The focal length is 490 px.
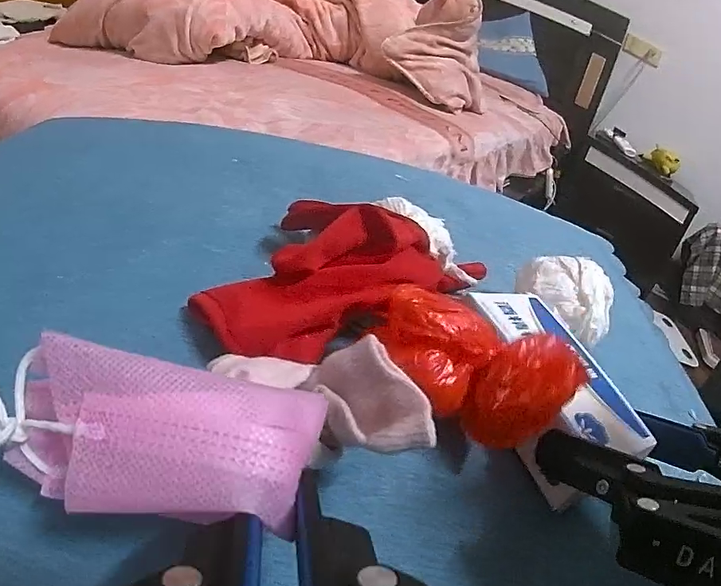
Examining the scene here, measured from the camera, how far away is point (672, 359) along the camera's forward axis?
1.064 ft

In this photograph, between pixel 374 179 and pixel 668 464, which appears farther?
pixel 374 179

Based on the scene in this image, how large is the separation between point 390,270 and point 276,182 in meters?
0.176

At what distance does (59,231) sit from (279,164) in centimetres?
18.9

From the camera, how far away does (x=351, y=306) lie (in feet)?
0.641

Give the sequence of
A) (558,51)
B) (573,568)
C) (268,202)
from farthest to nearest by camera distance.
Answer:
1. (558,51)
2. (268,202)
3. (573,568)

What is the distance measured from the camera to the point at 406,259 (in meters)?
0.211

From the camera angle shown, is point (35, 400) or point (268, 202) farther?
point (268, 202)

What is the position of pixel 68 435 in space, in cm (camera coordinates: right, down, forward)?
(-6.8, 3.2, 9.7)

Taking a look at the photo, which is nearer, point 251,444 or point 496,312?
point 251,444

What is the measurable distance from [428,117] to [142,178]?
761mm

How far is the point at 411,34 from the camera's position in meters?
1.003

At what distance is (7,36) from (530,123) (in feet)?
5.176

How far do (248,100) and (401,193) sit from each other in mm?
422

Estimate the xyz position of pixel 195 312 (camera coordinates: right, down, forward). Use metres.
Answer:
(-0.071, 0.007, 0.204)

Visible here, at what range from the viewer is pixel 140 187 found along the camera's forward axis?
0.977 ft

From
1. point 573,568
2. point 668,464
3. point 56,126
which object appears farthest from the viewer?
point 56,126

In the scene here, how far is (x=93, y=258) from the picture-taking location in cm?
22.4

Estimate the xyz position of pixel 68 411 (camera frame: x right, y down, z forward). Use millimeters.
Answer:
(-68, 26, 97)

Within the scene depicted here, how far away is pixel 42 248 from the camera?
8.71 inches

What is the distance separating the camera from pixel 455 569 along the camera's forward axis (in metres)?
0.145

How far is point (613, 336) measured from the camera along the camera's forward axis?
31.6cm

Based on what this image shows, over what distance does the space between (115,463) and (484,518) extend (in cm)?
13.4
